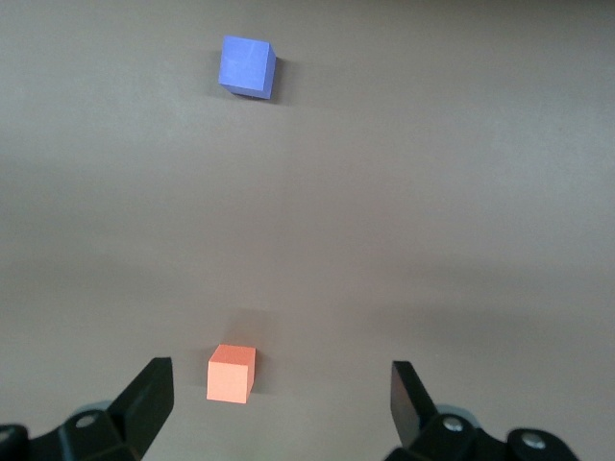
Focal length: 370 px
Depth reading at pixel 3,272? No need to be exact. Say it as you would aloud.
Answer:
Sixty centimetres
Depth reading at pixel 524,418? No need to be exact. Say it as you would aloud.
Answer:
Sixty-one centimetres
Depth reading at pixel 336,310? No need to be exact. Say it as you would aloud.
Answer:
Fifty-nine centimetres
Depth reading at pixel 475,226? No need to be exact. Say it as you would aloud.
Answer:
Fifty-six centimetres
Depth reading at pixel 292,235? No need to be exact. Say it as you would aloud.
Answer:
Fifty-seven centimetres
